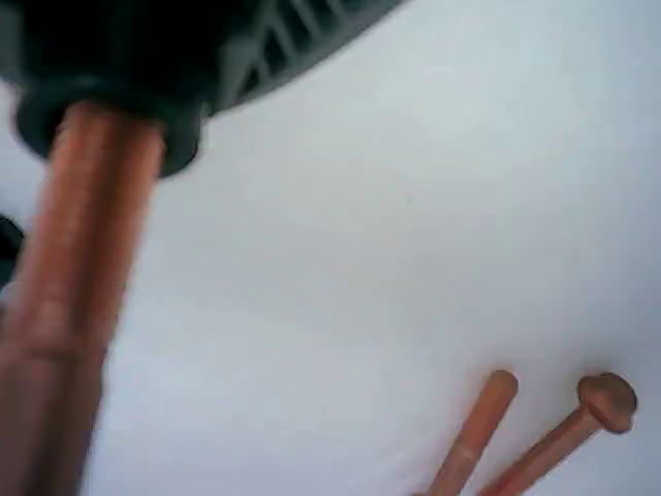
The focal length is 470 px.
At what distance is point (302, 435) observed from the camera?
20.1 centimetres

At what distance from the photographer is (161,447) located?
0.671ft

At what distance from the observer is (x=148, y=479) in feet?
0.67

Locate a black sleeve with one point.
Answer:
(183, 138)

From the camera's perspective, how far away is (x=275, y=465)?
0.661ft

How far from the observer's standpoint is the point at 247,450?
0.661 ft

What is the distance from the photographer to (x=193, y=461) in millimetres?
202
